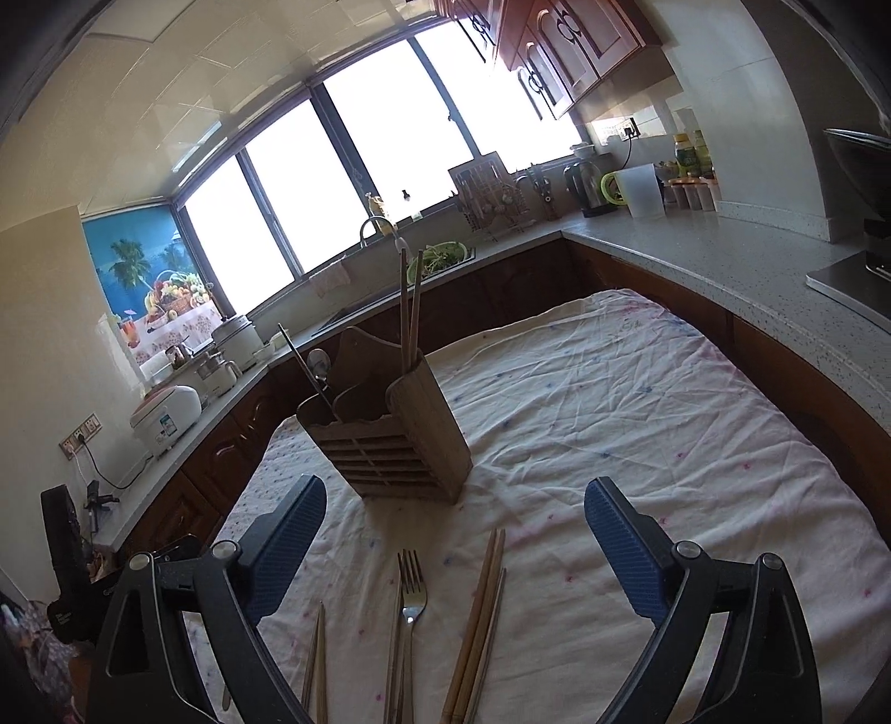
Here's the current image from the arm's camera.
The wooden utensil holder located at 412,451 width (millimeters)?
155 millimeters.
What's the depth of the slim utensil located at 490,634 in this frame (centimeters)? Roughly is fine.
19 centimeters.
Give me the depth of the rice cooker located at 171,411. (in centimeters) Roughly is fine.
104 centimeters.
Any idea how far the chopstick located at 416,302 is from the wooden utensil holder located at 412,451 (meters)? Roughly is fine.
0.13 meters.
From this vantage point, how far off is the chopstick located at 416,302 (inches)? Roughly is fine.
12 inches.
